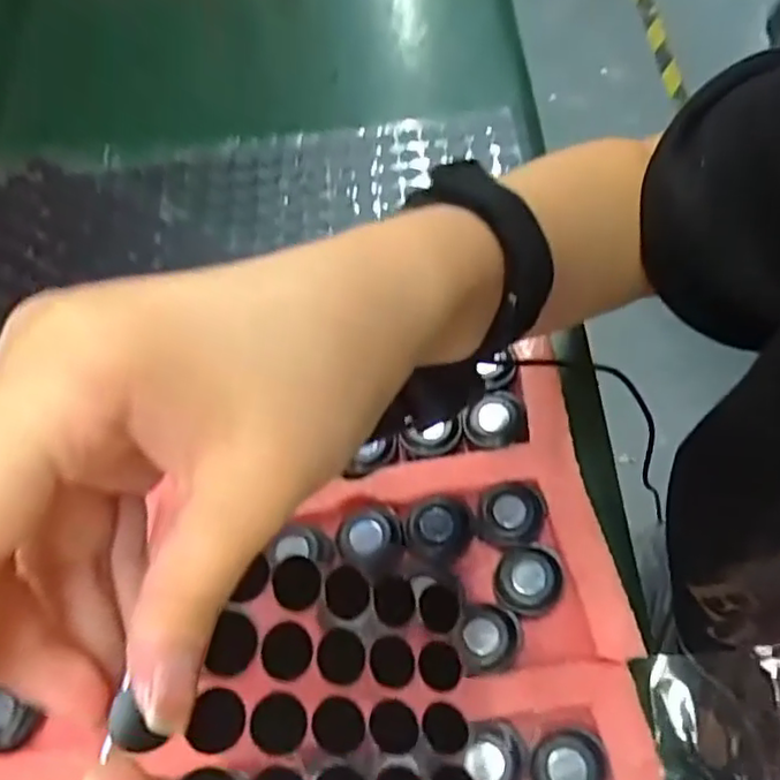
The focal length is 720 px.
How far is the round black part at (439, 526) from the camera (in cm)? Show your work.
Edge pixels: (439, 497), (439, 562)
Actual size ~ 2.8 cm
Size in the image = 562 - 497 = 65 px
Distance from the camera = focal length * actual size / size in the image = 720 * 2.8 / 65 = 31.0 cm
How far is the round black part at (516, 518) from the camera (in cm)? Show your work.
Edge pixels: (478, 514), (545, 514)
Actual size ~ 2.9 cm
Size in the image = 545 - 478 = 67 px
Distance from the camera = focal length * actual size / size in the image = 720 * 2.9 / 67 = 31.2 cm
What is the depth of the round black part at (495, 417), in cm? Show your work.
Edge pixels: (463, 420), (526, 420)
Actual size ~ 2.9 cm
Size in the image = 526 - 463 = 63 px
Distance from the camera = focal length * actual size / size in the image = 720 * 2.9 / 63 = 33.1 cm
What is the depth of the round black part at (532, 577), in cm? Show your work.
Edge pixels: (528, 546), (528, 617)
Actual size ~ 2.9 cm
Size in the image = 617 - 546 = 71 px
Distance from the camera = focal length * actual size / size in the image = 720 * 2.9 / 71 = 29.4 cm
